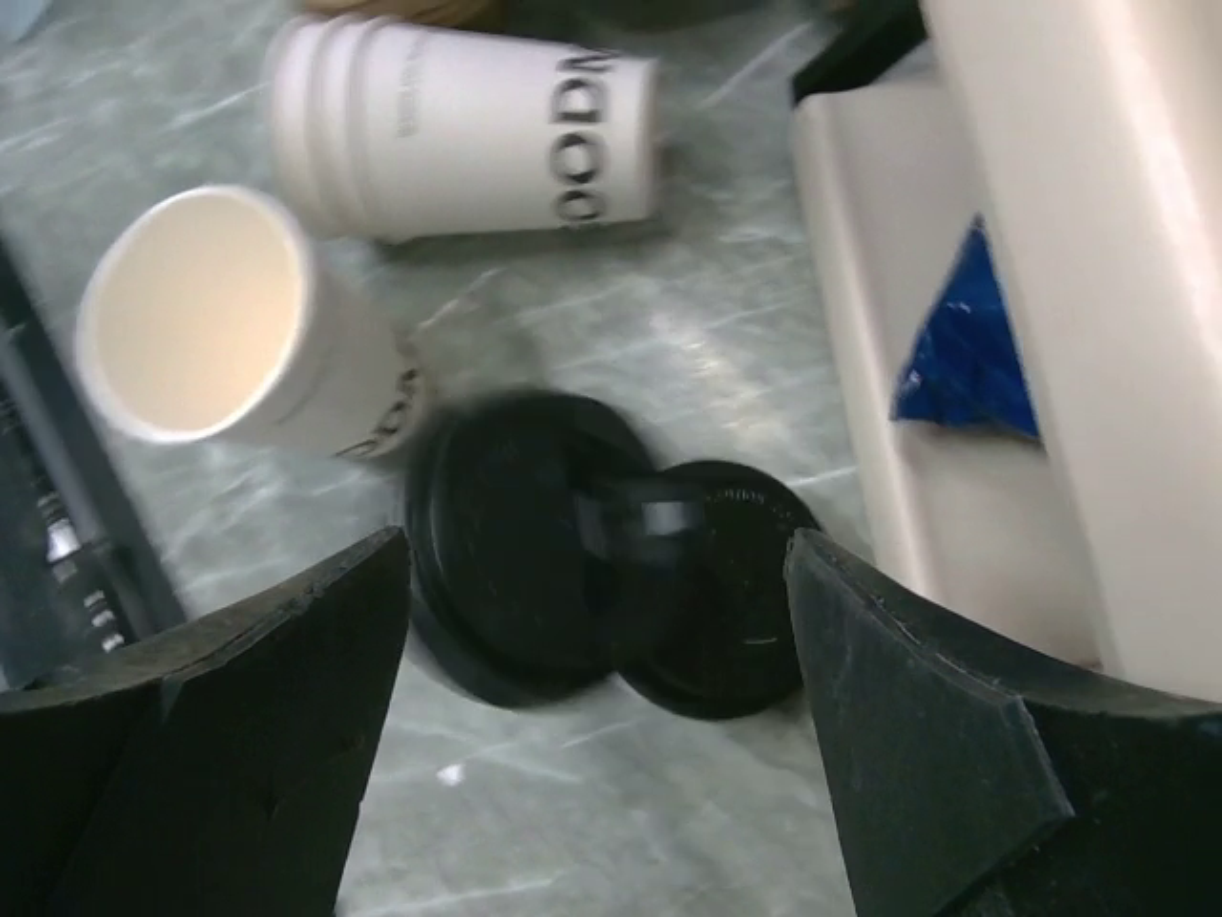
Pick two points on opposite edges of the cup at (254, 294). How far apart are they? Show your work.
Actual size ~ 8.2 cm
Opposite edges: (244, 441), (262, 193)
Apparent size = sqrt((262 - 244)**2 + (441 - 193)**2) = 249 px
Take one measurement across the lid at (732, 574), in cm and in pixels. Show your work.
Actual size ~ 8.8 cm
Opposite edges: (703, 717), (755, 470)
Apparent size = sqrt((755 - 703)**2 + (717 - 470)**2) = 252 px
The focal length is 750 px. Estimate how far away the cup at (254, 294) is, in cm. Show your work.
Distance = focal length * actual size / apparent size = 750 * 8.2 / 249 = 24.7 cm
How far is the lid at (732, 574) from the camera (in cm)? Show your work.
Distance = focal length * actual size / apparent size = 750 * 8.8 / 252 = 26.2 cm
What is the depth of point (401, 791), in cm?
31.3
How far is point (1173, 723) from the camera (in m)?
0.04
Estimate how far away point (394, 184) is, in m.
0.29
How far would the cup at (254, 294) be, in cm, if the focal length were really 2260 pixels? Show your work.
Distance = focal length * actual size / apparent size = 2260 * 8.2 / 249 = 74.4 cm
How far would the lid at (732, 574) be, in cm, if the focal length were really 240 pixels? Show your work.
Distance = focal length * actual size / apparent size = 240 * 8.8 / 252 = 8.4 cm
